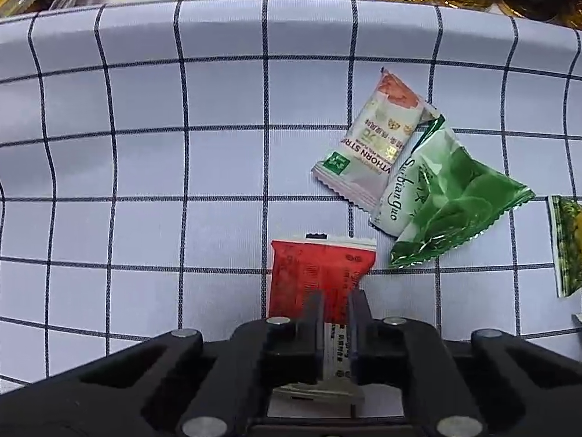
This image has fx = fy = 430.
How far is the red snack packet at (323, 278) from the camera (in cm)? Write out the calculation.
Real size ≈ 3.7 cm
Endpoints: (271, 275), (357, 281)
Apparent size = √((357 − 271)² + (281 − 275)²) = 86 px
Depth = focal length × real size / apparent size = 430 × 3.7 / 86 = 18.5 cm
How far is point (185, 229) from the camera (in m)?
0.198
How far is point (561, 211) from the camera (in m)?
0.200
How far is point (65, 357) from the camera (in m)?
0.181
